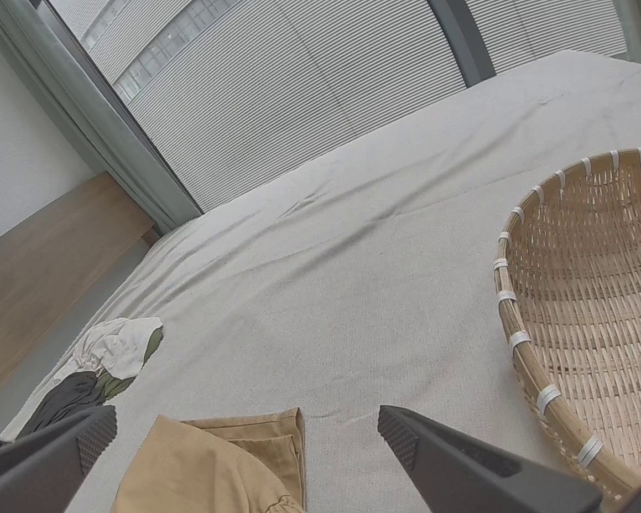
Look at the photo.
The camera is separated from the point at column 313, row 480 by 19.6 cm.
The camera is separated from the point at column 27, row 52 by 72.0 cm.
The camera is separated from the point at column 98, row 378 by 44.3 cm.
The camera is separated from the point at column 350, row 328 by 32.0 cm.
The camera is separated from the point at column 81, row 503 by 21.8 cm.
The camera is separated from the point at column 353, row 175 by 70.8 cm.
